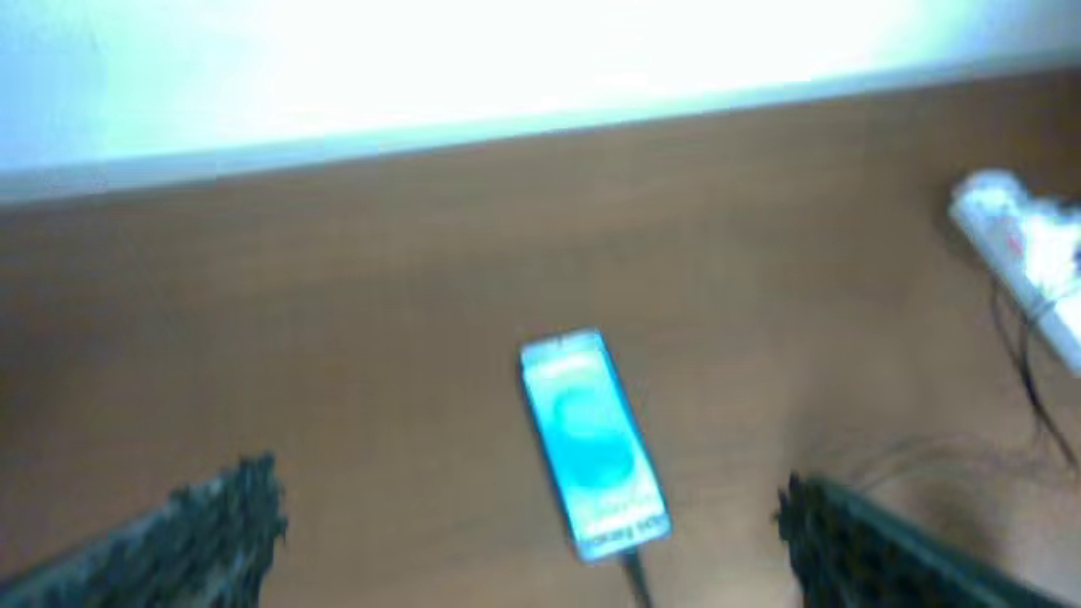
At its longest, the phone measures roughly 0.180 m.
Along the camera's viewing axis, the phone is 0.438 m out.
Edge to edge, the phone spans 0.076 m.
